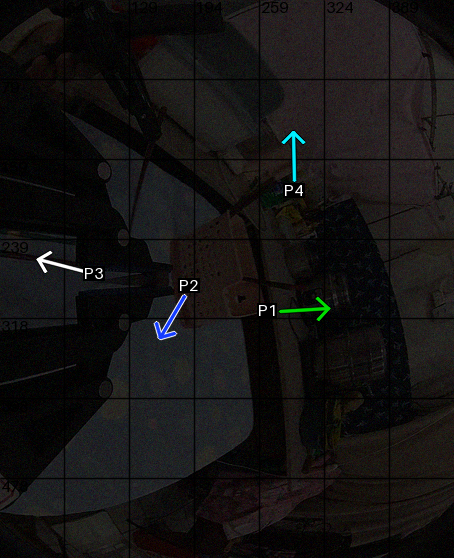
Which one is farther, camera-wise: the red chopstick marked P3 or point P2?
Point P2
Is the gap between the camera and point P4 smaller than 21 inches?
Nope
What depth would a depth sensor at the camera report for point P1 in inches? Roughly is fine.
About 36 inches
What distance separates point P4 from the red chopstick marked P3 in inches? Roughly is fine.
About 40 inches
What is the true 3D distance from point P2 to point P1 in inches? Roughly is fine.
About 33 inches
